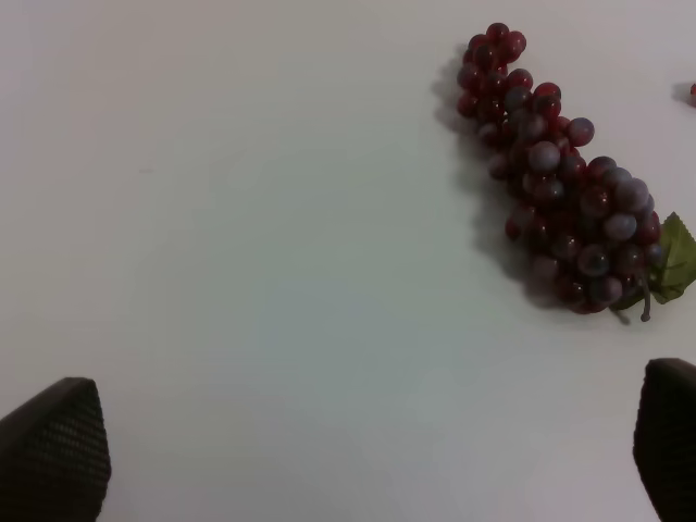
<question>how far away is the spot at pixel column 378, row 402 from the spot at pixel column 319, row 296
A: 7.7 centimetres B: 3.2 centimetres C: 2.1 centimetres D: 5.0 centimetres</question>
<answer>A</answer>
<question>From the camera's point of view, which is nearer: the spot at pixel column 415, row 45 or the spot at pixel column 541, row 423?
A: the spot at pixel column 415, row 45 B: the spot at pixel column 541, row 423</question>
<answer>B</answer>
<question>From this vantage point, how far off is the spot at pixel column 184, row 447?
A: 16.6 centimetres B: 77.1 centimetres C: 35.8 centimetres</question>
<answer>C</answer>
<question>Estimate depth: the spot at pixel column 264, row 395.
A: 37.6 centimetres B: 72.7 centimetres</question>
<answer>A</answer>
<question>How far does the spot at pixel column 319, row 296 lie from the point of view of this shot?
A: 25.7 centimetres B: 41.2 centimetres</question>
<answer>B</answer>
